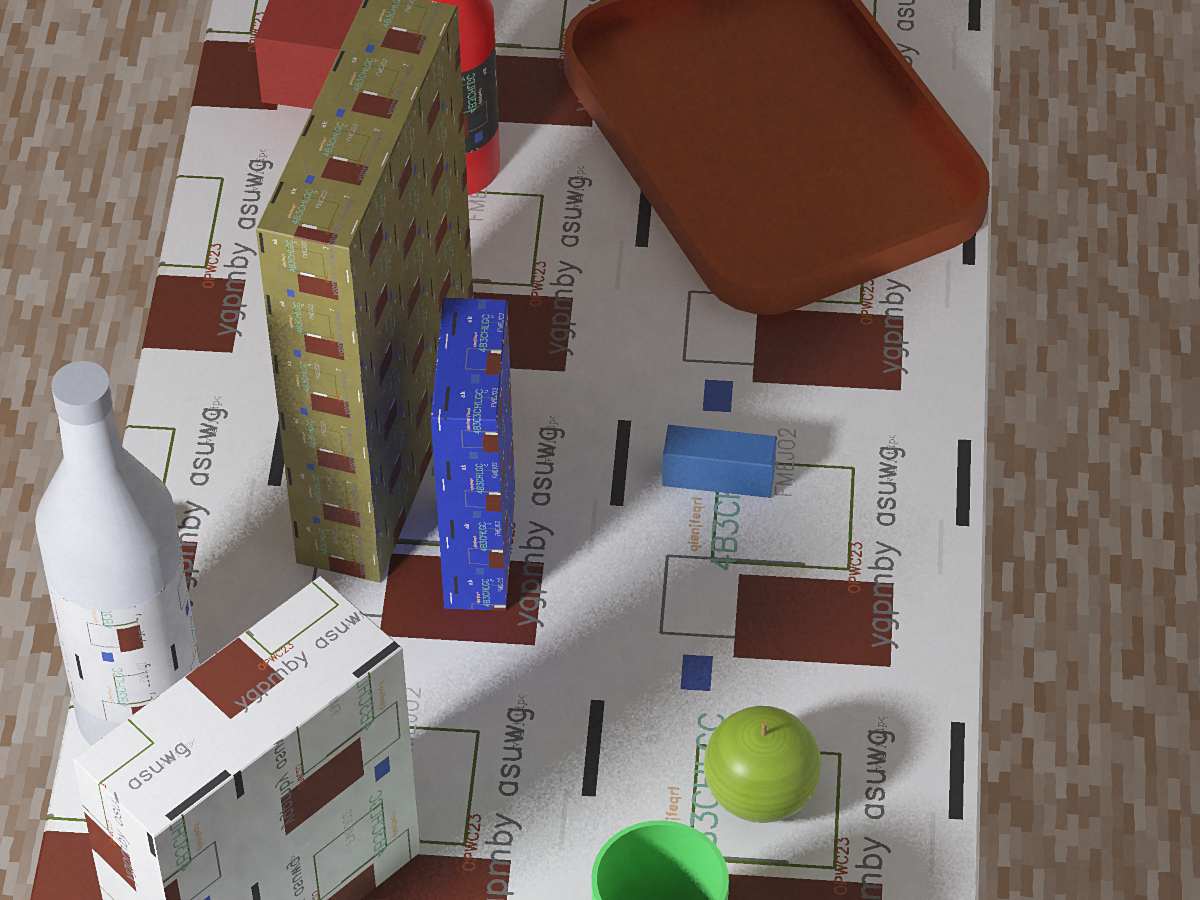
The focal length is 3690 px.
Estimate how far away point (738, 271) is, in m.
2.367
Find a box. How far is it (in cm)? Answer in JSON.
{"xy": [262, 768], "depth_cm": 191.0}
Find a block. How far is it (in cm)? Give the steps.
Position in the image: (719, 461)
Endpoints: (663, 455), (774, 467)
Span in the image = √((774 − 663)² + (467 − 455)²) = 112 px
Actual span ≈ 6.8 cm
Distance from the camera = focal length × actual span ÷ span in the image = 3690 × 6.8 ÷ 112 = 224.0 cm
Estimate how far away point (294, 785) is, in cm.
194.6
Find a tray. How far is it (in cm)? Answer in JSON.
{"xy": [777, 141], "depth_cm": 243.7}
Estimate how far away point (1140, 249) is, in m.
3.490
